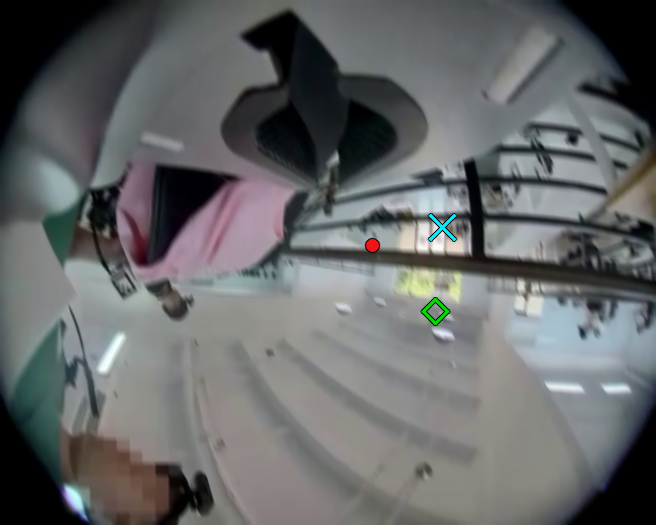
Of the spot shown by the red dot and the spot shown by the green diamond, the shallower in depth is the spot shown by the green diamond.
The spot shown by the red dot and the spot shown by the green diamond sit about four hundred forty centimetres from each other.
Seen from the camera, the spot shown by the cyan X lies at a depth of six hundred fifty centimetres.
